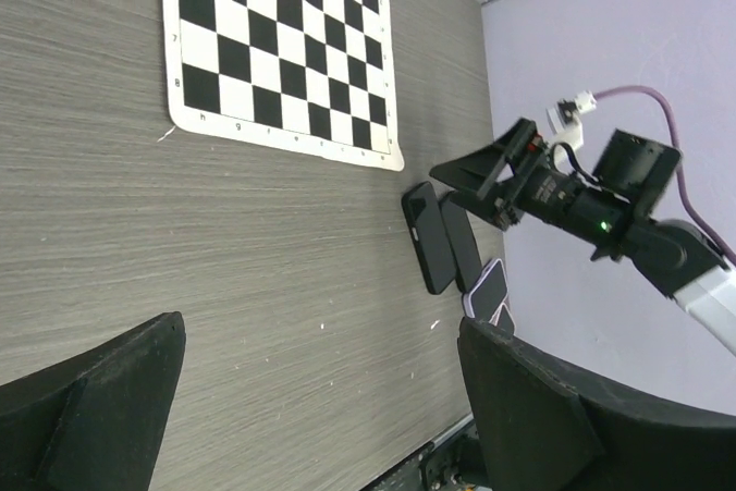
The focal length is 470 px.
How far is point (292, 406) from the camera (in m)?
0.46
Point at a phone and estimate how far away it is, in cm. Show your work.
Position in the image: (418, 200)
Edges: (415, 187), (444, 288)
Size in pixels = √((444 - 415)² + (288 - 187)²) = 105 px
True size ≈ 15.2 cm
Distance from the camera = focal length · true size / size in pixels = 470 · 15.2 / 105 = 68.0 cm
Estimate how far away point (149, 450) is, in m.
0.12
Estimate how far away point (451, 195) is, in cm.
65.0
